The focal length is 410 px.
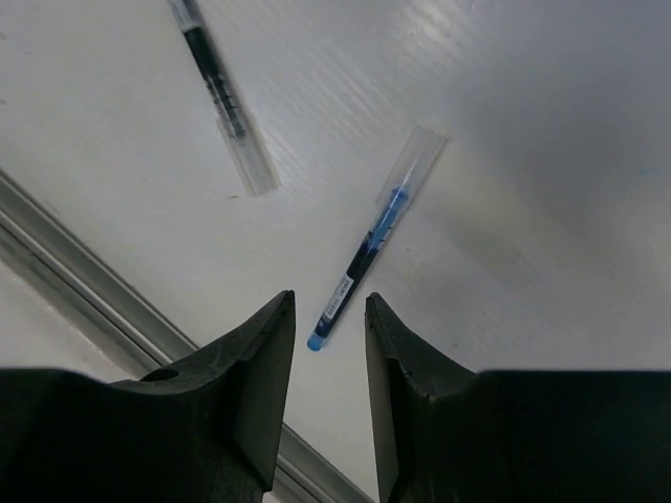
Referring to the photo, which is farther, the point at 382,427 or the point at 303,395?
the point at 303,395

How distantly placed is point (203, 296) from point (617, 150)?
0.767 ft

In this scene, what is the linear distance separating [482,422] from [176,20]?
22.4cm

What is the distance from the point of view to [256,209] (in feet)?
0.74

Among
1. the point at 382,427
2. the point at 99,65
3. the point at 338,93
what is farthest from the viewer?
the point at 99,65

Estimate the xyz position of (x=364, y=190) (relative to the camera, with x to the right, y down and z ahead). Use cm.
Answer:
(1.0, -2.9, 20.4)

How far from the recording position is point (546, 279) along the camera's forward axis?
0.20m

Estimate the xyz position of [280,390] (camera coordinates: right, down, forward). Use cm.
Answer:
(-2.1, 4.6, 13.3)

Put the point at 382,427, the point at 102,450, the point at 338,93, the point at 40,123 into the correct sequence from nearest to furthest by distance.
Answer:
the point at 102,450, the point at 382,427, the point at 338,93, the point at 40,123

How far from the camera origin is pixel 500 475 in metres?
0.04

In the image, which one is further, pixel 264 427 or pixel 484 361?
pixel 484 361

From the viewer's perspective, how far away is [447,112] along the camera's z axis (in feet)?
0.59

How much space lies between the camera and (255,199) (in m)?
0.22

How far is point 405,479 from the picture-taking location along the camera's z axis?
70 millimetres

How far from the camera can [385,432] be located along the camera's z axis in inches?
3.70

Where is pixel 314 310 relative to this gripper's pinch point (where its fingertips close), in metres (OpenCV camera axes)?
(-0.012, 0.017, 0.092)

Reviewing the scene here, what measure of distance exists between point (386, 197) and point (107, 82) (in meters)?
0.17

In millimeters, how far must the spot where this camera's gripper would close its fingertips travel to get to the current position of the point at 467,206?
86

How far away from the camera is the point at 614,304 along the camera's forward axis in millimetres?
190

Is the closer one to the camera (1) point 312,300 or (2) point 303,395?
(1) point 312,300

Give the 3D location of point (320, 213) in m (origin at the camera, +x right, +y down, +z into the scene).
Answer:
(-0.013, -0.018, 0.216)

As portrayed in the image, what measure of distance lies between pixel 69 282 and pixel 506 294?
29.5 cm

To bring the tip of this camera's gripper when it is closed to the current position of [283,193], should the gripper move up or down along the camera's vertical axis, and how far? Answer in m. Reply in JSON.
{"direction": "up", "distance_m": 0.048}

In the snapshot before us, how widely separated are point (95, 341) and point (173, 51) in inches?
8.67

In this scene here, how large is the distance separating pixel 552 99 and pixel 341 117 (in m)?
0.09

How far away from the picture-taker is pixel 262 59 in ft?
0.64

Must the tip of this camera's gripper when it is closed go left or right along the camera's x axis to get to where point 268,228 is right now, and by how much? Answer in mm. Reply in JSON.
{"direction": "left", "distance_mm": 36}
